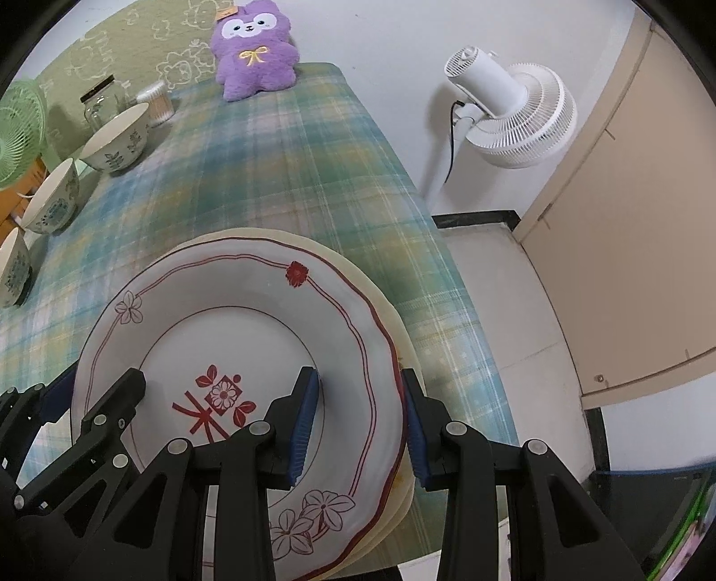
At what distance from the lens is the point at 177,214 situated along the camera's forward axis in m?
0.22

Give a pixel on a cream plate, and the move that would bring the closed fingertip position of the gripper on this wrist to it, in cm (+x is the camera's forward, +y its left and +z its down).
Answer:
[403,349], offset (-2.4, -1.7, -2.0)

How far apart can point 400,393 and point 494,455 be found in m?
0.04

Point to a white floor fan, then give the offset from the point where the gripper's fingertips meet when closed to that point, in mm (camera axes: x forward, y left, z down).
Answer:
(506, 107), offset (245, -292, -424)

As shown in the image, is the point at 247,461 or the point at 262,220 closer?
the point at 247,461

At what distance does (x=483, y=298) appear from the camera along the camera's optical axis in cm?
101.6

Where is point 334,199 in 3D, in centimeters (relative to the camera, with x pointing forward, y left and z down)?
(22.6, 1.8, -9.2)

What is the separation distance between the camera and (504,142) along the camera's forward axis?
40.6 centimetres

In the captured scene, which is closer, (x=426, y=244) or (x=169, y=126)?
(x=426, y=244)

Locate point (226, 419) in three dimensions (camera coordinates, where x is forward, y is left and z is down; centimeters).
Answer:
(11.7, 6.4, 5.6)

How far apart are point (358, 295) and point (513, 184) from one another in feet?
3.74

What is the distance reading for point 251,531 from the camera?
41 mm

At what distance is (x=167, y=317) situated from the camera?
4.96 inches

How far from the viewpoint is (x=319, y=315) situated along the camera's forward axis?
119 mm

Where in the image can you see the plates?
(379, 357)

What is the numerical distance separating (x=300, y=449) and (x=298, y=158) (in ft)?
0.86

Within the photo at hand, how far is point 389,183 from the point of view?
237mm

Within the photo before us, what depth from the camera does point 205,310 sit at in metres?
0.13

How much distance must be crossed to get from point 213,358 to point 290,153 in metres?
0.23

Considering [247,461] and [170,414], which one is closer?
[247,461]
